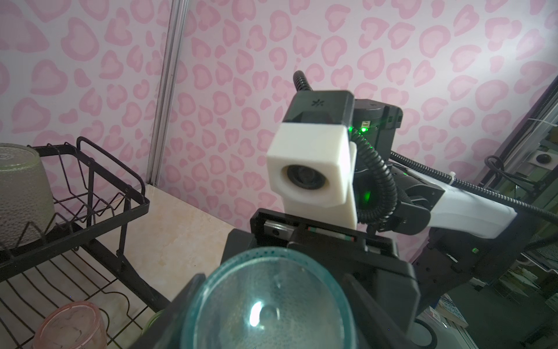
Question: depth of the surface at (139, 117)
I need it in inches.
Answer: The surface at (139, 117) sits about 24.3in away.

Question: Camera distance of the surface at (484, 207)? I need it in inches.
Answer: Its depth is about 9.6in.

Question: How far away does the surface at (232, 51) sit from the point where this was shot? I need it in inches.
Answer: Depth: 23.9in.

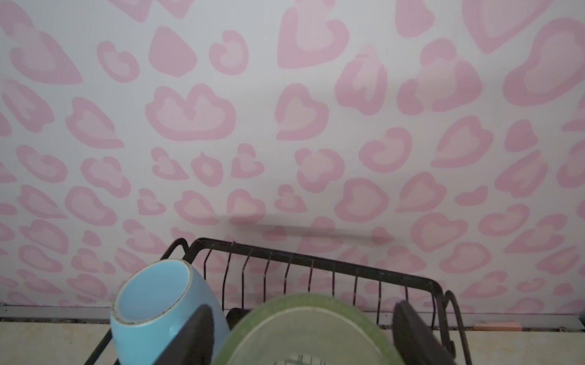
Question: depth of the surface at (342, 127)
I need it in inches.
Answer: The surface at (342, 127) sits about 11.3in away.

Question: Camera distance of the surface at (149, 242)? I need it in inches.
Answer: Its depth is about 16.9in.

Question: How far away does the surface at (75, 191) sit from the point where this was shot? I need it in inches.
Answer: Depth: 14.8in.

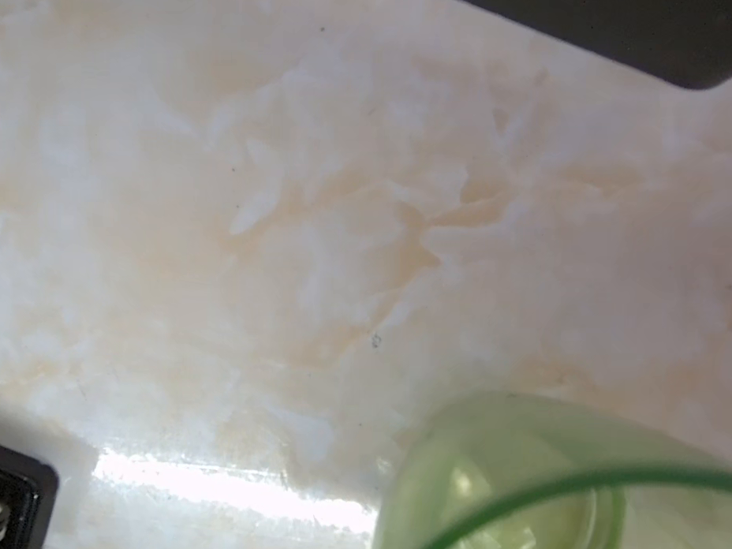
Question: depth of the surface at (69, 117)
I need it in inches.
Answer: The surface at (69, 117) sits about 6.2in away.

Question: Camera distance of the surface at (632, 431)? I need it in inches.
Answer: Its depth is about 6.1in.

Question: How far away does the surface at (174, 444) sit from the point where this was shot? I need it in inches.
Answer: Depth: 6.1in.

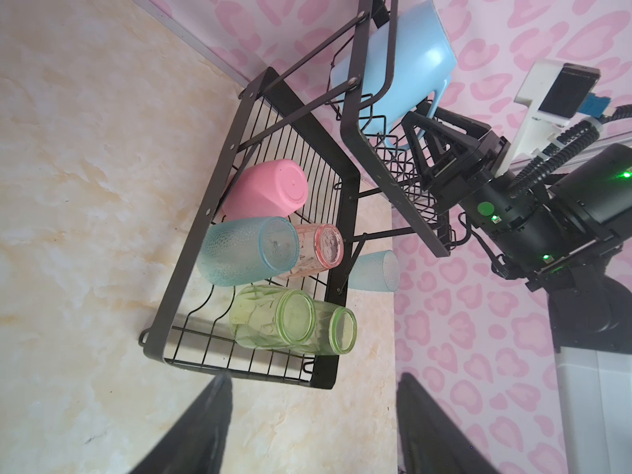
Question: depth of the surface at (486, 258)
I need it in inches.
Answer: The surface at (486, 258) sits about 28.2in away.

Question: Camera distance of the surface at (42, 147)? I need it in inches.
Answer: Its depth is about 9.9in.

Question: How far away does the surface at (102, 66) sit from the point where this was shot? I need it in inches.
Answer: Depth: 11.8in.

